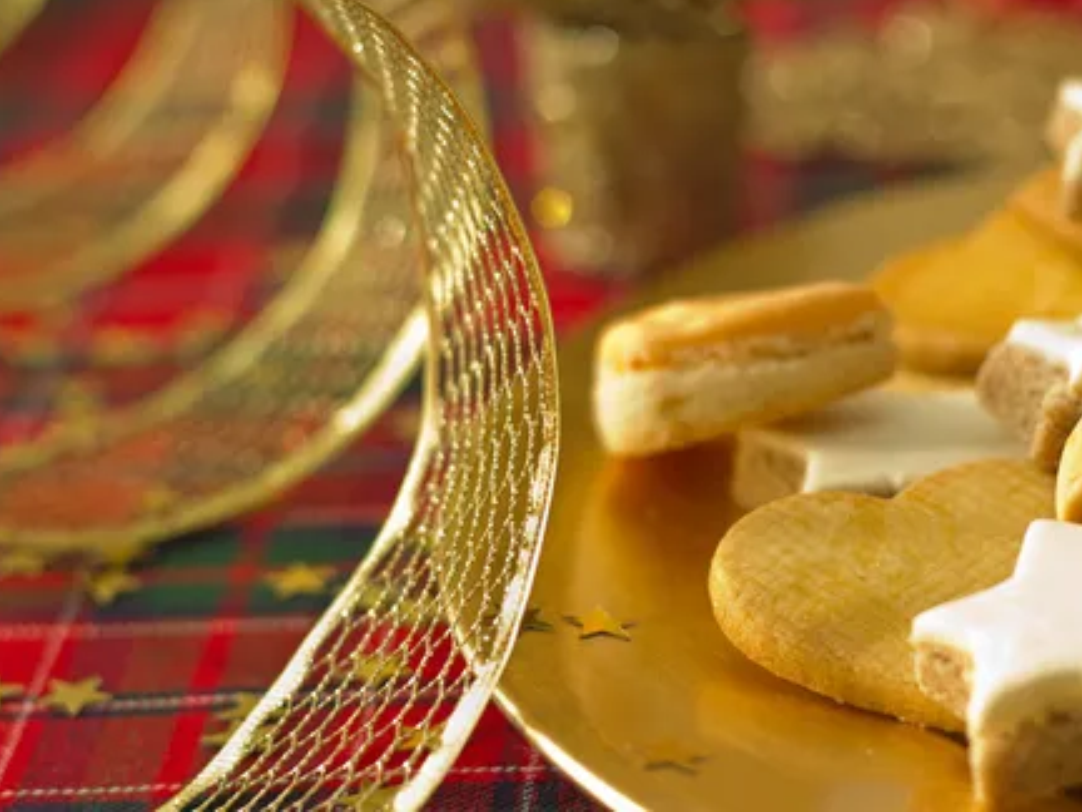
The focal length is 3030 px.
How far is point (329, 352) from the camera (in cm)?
48.5
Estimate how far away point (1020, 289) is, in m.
0.437
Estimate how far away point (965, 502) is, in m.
0.380
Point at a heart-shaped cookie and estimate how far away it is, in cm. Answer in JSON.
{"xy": [870, 577], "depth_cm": 36.9}
